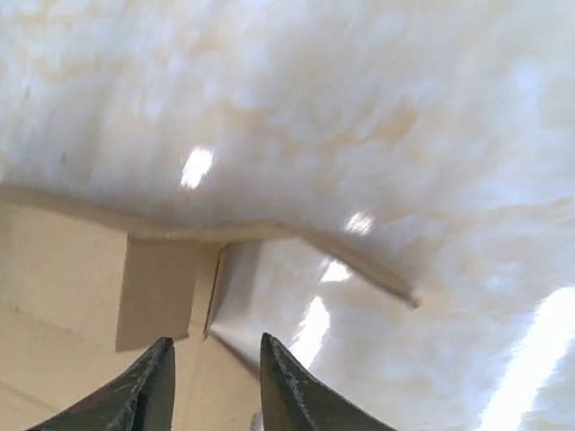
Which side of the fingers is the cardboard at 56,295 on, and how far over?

That's 6.9 cm to the left.

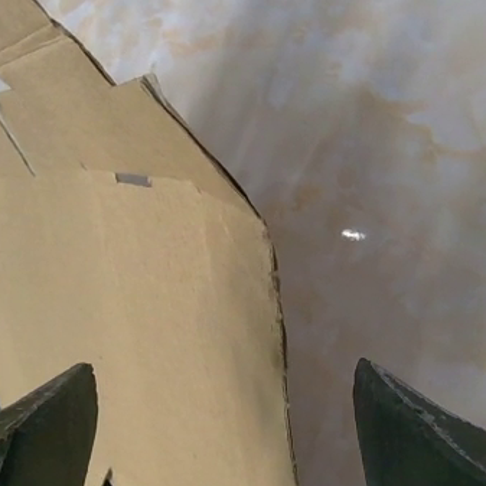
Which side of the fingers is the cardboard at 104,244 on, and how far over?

That's 5.1 cm to the left.

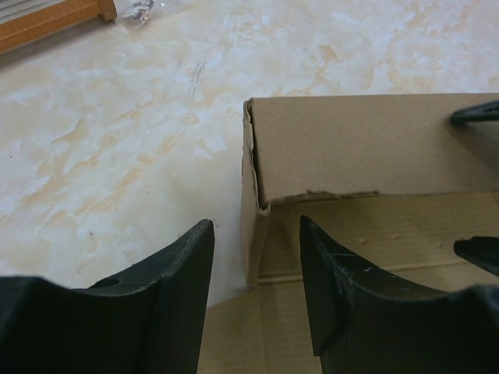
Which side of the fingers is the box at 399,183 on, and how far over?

That's 5.0 cm to the right.

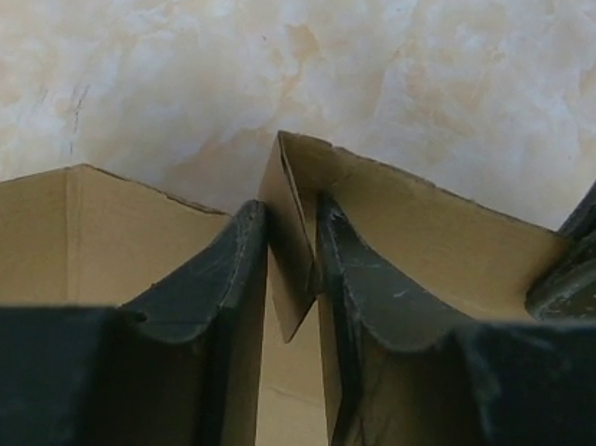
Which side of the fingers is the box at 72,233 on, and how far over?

That's 8.9 cm to the left.

